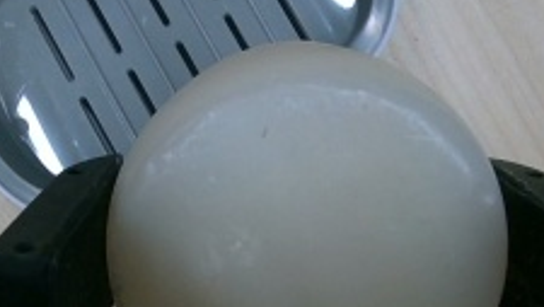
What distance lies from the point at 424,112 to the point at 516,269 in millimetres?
32

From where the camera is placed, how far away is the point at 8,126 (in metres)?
0.147

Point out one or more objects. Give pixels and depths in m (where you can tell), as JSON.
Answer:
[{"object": "grey slotted soap dish", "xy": [153, 1]}, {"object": "round cream-white soap", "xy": [308, 235], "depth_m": 0.076}]

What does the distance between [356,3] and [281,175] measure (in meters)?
0.096

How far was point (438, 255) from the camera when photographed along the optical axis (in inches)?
3.09

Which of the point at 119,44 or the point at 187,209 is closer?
the point at 187,209

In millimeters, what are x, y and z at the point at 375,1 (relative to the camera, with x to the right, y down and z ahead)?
(29, -43, 148)

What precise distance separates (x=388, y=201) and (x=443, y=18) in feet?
0.490

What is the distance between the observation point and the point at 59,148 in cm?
15.1

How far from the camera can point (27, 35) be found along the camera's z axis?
0.482 ft

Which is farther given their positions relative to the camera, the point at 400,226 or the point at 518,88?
the point at 518,88

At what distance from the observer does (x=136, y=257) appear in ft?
0.259

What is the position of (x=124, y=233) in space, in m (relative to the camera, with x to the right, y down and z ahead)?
(-0.023, 0.012, 0.079)

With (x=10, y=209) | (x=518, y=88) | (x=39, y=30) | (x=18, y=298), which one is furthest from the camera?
(x=518, y=88)

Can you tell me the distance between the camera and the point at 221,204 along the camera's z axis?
2.96 inches

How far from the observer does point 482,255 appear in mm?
81

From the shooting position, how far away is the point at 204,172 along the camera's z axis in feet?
0.245
